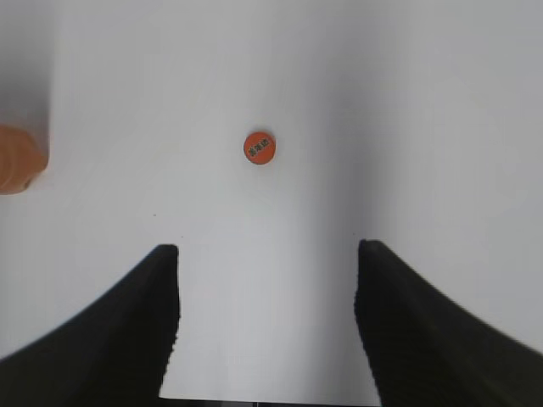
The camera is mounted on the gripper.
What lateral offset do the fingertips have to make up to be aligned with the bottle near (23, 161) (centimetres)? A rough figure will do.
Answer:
left: 21 cm
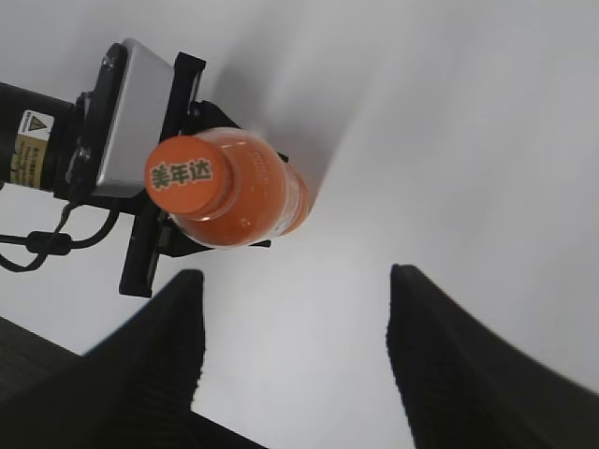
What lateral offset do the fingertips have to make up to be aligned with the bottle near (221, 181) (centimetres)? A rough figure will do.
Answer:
left: 3 cm
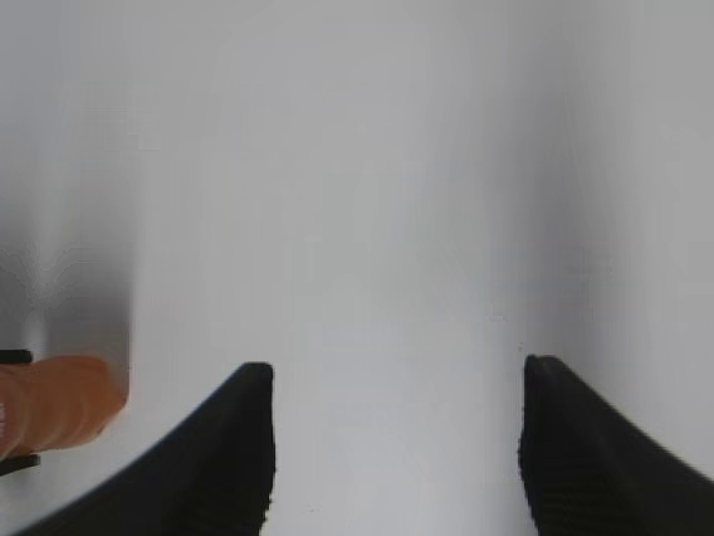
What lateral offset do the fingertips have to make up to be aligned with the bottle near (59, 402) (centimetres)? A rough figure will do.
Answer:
left: 20 cm
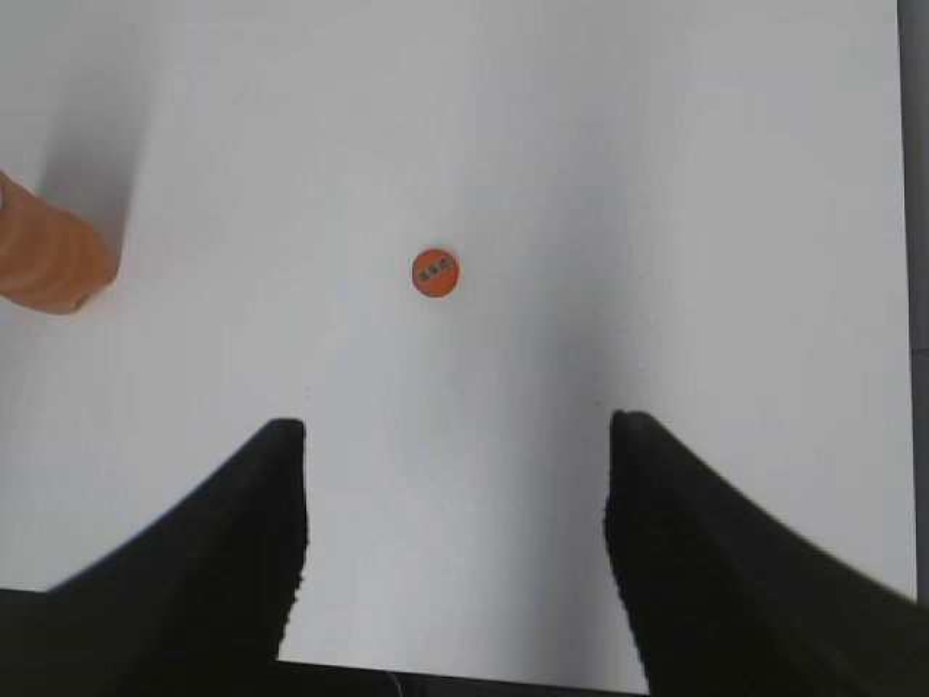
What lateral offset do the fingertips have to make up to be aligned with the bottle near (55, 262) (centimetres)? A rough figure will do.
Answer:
left: 22 cm
